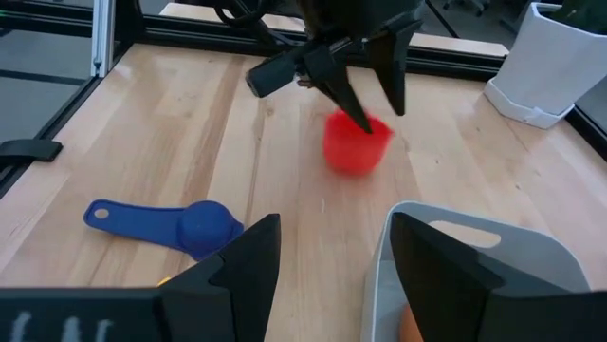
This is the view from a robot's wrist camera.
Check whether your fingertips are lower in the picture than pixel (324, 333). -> No.
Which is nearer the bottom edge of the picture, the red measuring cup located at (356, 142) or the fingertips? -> The fingertips.
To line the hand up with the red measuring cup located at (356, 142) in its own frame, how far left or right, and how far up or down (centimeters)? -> 4.1 centimetres to the right, then 2.7 centimetres down.
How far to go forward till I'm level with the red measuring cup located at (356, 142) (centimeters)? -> 21.2 centimetres.
